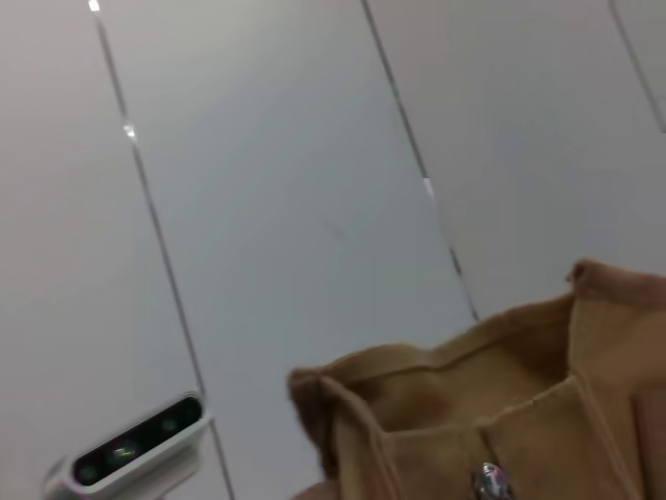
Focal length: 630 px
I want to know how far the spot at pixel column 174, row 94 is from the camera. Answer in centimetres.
85.8 centimetres
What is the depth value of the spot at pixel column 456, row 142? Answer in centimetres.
86.5 centimetres
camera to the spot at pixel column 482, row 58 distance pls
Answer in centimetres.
78.2 centimetres
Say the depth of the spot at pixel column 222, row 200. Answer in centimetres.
84.6 centimetres
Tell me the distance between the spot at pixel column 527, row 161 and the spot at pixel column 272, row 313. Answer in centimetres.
37.3 centimetres
